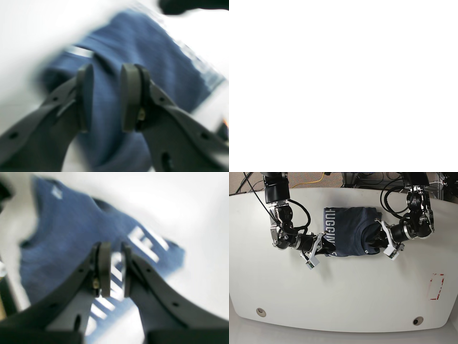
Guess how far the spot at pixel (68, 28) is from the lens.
21.8 centimetres
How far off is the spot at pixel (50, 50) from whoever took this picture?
20.5 centimetres
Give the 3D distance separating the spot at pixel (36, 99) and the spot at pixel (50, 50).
6.6 centimetres
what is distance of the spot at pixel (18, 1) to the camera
20.4 centimetres
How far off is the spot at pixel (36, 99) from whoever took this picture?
18.9 centimetres
